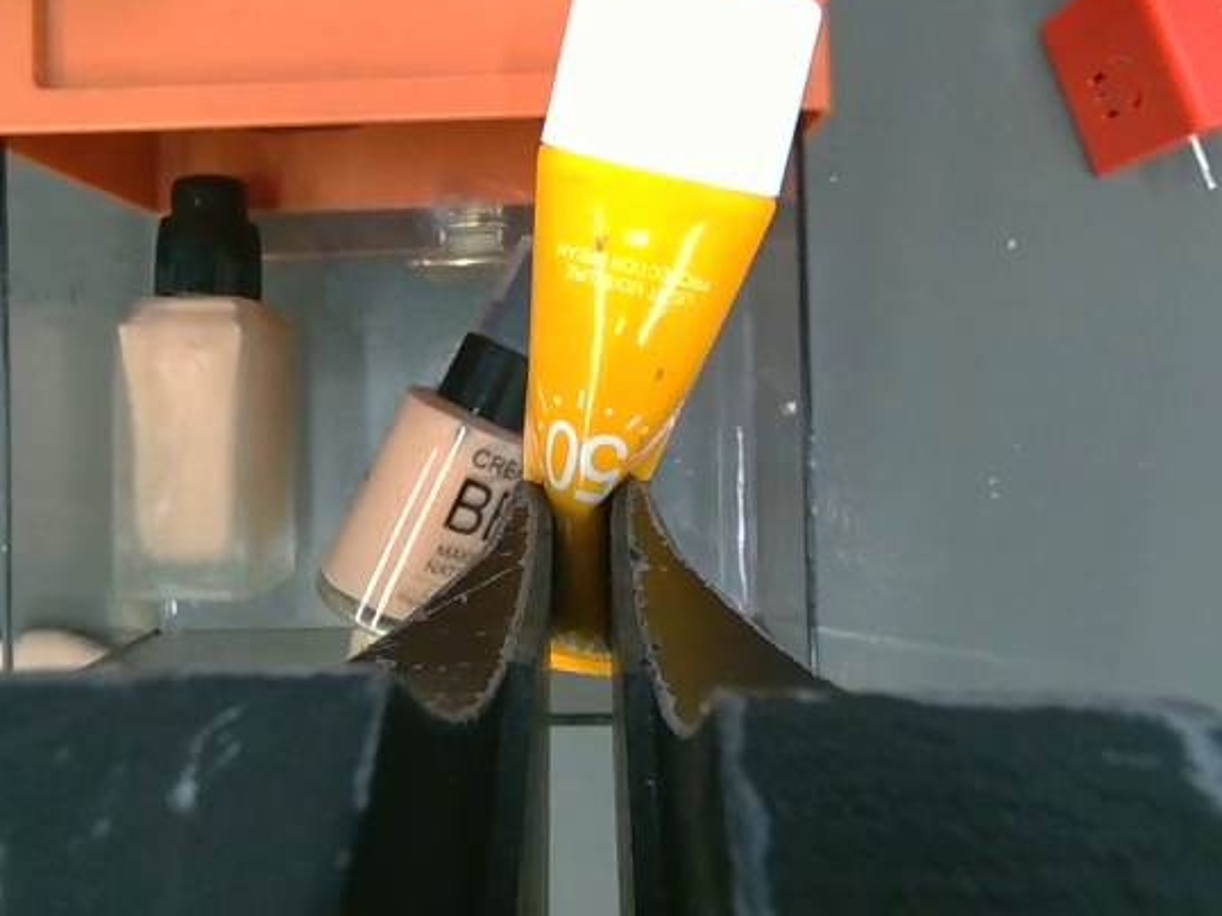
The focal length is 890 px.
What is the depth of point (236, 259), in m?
0.210
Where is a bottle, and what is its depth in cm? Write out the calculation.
Location: (207, 422)
Opposite edges: (205, 175), (205, 599)
Apparent span = 599 - 175 = 424 px
Physical span: about 9.9 cm
Depth = focal length * physical span / apparent span = 890 * 9.9 / 424 = 20.8 cm
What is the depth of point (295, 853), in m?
0.030
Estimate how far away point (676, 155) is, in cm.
11.1
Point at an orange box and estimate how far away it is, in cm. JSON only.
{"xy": [348, 53], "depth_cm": 16.7}
